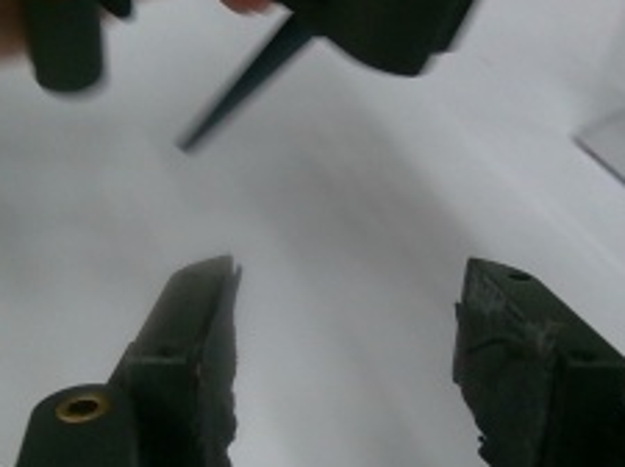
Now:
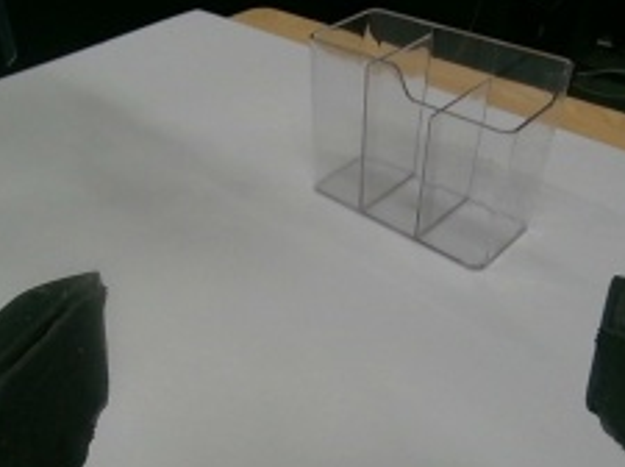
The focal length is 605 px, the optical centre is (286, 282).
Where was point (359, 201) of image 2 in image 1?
out of view
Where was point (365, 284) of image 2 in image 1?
[617, 301]
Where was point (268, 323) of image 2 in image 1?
hidden
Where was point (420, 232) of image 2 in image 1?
out of view
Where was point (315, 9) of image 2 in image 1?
out of view
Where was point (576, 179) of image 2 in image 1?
out of view
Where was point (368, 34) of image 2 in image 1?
out of view
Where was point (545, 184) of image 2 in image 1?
out of view
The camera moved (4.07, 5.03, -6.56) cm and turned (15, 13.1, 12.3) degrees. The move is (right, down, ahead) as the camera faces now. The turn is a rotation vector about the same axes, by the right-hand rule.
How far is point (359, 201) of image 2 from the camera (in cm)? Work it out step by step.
Match in image 1: out of view, so can't triangulate
Depth by eye ~ 37.2 cm
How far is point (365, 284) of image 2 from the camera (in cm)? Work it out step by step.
Match in image 1: (617, 301)
Lens distortion: small
Corrected for the turn = (617, 301) rotated by (-15, -13.1, -12.3) degrees = (475, 401)
Shift in y = 401 - 284 = 117 px
Pixels from centre = 401 - 282 = 119 px
Depth = (focal length * move down - pixels from centre * move ahead) / shift = (605 * 5.03 - 119 * (-6.56)) / 117 = (3043.15 - (-780.64)) / 117 = 3823.79 / 117 = 32.7 cm
